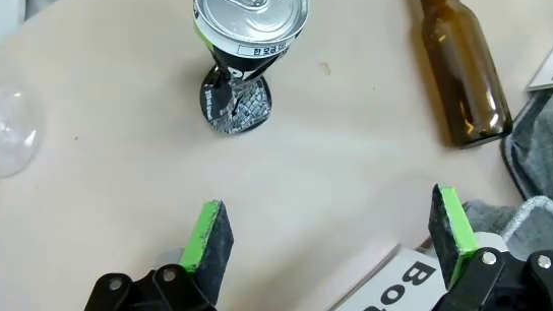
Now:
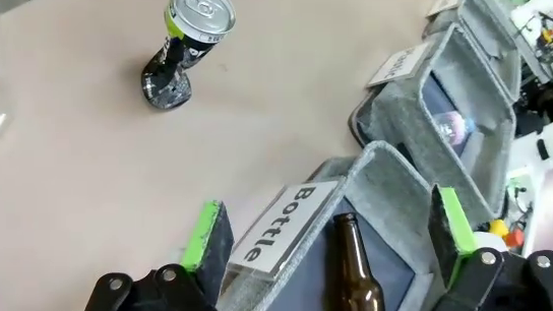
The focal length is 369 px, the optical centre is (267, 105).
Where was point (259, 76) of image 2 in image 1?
[378, 79]
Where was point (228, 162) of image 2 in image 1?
[319, 209]
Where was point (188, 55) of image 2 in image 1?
[232, 75]
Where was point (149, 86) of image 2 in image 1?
[210, 103]
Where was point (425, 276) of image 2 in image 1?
out of view
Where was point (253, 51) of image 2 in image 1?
[371, 42]
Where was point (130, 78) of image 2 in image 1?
[189, 91]
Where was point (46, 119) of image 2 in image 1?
[78, 146]
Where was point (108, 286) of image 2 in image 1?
on the gripper
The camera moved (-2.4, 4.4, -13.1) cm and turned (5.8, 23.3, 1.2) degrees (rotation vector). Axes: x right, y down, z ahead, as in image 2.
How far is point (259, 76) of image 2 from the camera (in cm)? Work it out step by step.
Match in image 1: (378, 79)
Lens distortion: small
Corrected for the turn = (378, 79) rotated by (-5.8, -23.3, -1.2) degrees = (224, 116)
Shift in y = 116 - 76 = 40 px
Pixels from centre = 116 - 105 = 11 px
Depth = (focal length · move down - pixels from centre · move ahead) / shift = (369 · 4.4 - 11 · (-13.1)) / 40 = (1623.6 - (-144.1)) / 40 = 1767.7 / 40 = 44.2 cm
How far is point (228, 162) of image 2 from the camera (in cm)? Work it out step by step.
Match in image 1: (319, 209)
Lens distortion: small
Corrected for the turn = (319, 209) rotated by (-5.8, -23.3, -1.2) degrees = (168, 255)
Shift in y = 255 - 162 = 93 px
Pixels from centre = 255 - 105 = 150 px
Depth = (focal length · move down - pixels from centre · move ahead) / shift = (369 · 4.4 - 150 · (-13.1)) / 93 = (1623.6 - (-1965)) / 93 = 3588.6 / 93 = 38.6 cm
